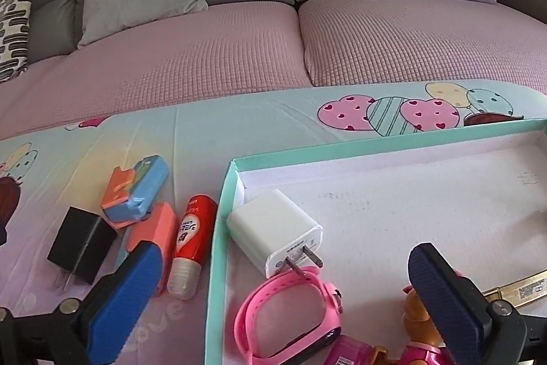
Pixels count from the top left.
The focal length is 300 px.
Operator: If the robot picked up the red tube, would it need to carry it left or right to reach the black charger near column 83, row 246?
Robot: left
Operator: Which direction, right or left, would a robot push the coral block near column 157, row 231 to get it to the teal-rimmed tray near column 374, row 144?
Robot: right
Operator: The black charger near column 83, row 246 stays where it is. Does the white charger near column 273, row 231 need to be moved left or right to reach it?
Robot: left
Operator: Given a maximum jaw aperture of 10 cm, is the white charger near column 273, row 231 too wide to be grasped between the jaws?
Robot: no
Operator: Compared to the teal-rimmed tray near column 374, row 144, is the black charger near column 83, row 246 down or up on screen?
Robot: down
